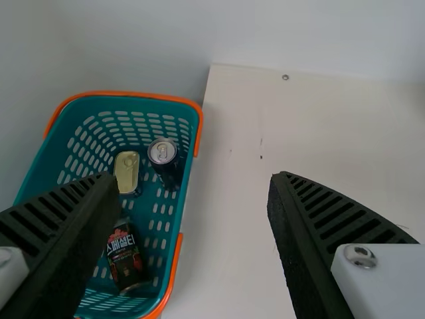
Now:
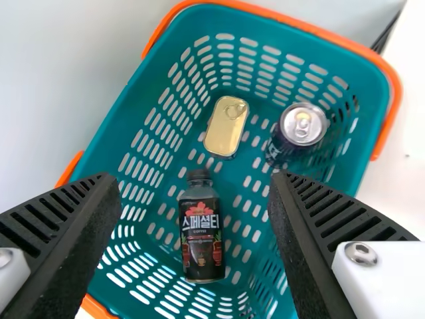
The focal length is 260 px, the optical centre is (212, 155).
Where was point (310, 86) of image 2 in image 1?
[171, 128]
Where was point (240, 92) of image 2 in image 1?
[134, 147]
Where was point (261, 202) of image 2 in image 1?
[169, 219]
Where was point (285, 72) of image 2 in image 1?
[153, 125]
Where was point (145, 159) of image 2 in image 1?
hidden
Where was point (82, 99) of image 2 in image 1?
[7, 183]
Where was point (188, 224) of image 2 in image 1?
[111, 249]
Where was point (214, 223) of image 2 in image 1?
[130, 241]
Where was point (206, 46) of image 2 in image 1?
[94, 122]
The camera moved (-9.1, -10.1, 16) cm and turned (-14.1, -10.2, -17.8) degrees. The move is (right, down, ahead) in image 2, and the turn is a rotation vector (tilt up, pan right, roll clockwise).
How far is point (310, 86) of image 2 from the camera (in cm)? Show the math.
Match in image 1: (171, 128)
Lens distortion: small
Without the rotation = (171, 128) rotated by (14.1, 10.2, 17.8) degrees = (237, 57)
Disparity in x = 237 − 310 = -73 px
Pixels from centre = 237 − 212 = 25 px
Depth = (focal length × move right − pixels from centre × move ahead) ÷ disparity = (260 × (-9.1) − 25 × 16) ÷ (-73) = (-2366 − 400) ÷ (-73) = -2766 ÷ (-73) = 37.9 cm
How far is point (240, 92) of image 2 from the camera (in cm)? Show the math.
Match in image 1: (134, 147)
Lens distortion: small
Without the rotation = (134, 147) rotated by (14.1, 10.2, 17.8) degrees = (196, 66)
Disparity in x = 196 − 240 = -44 px
Pixels from centre = 196 − 212 = -16 px
Depth = (focal length × move right − pixels from centre × move ahead) ÷ disparity = (260 × (-9.1) − (-16) × 16) ÷ (-44) = (-2366 − (-256)) ÷ (-44) = -2110 ÷ (-44) = 48.0 cm
